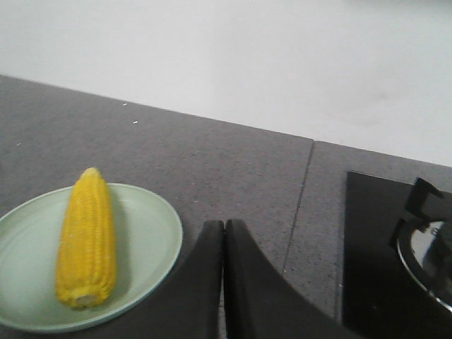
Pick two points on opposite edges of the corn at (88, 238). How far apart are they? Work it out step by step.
Physical span ≈ 4.9 cm
Edge pixels: (60, 238), (114, 238)
Span in the image = 114 - 60 = 54 px
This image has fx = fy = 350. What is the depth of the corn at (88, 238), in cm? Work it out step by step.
Depth = focal length * physical span / span in the image = 350 * 4.9 / 54 = 31.8 cm
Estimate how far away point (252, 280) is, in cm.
7.9
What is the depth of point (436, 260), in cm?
37.4
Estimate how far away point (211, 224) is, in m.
0.109
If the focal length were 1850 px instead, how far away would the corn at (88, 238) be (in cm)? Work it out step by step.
Depth = focal length * physical span / span in the image = 1850 * 4.9 / 54 = 167.9 cm
